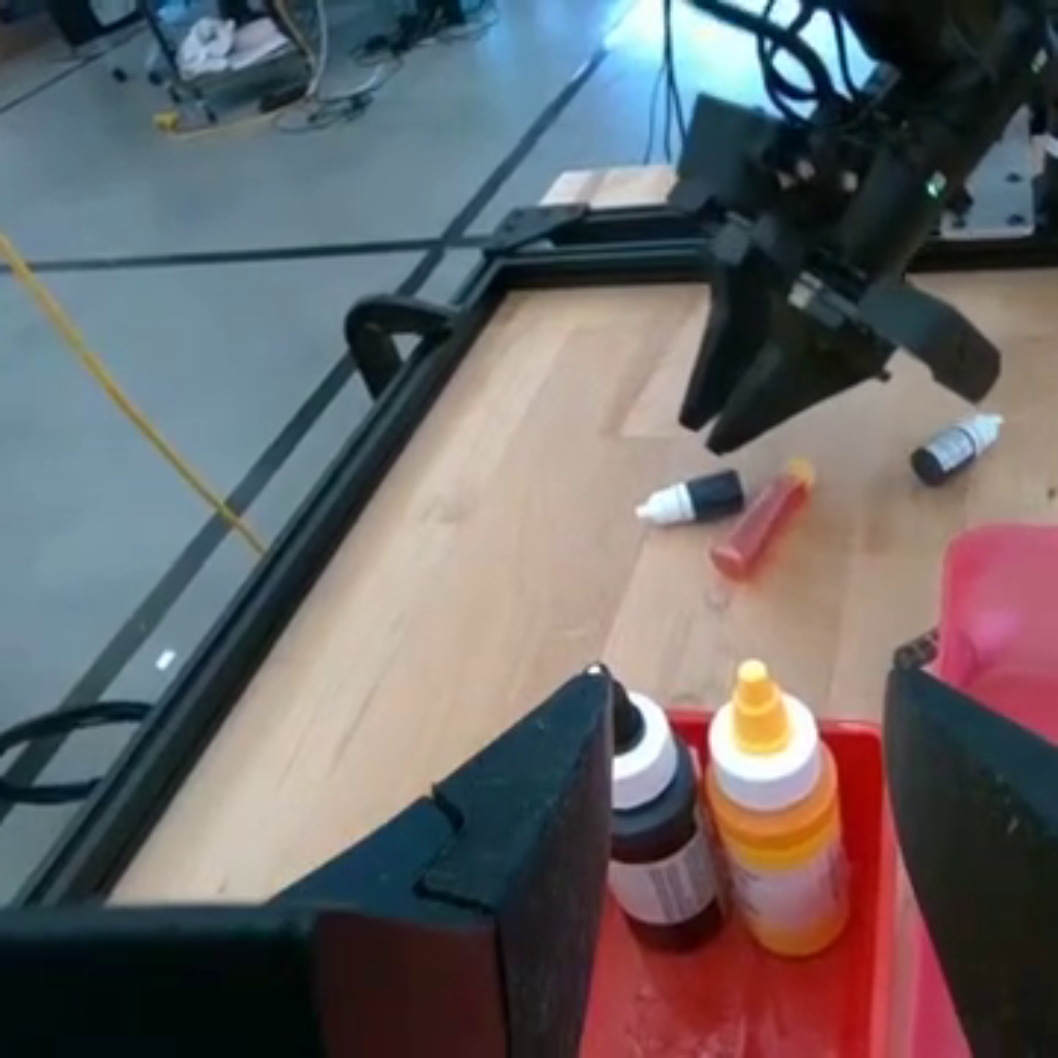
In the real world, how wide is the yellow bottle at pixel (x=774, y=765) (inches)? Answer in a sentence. Width-wise, the yellow bottle at pixel (x=774, y=765) comes in at 1.2 in.
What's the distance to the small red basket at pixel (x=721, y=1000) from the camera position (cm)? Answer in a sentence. The estimated depth of the small red basket at pixel (x=721, y=1000) from the camera is 27.9 cm.
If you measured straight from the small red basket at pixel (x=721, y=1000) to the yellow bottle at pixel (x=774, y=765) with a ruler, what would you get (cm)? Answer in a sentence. The small red basket at pixel (x=721, y=1000) and the yellow bottle at pixel (x=774, y=765) are 9.9 cm apart.
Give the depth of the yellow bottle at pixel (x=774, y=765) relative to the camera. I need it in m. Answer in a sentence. The yellow bottle at pixel (x=774, y=765) sits 0.225 m from the camera.
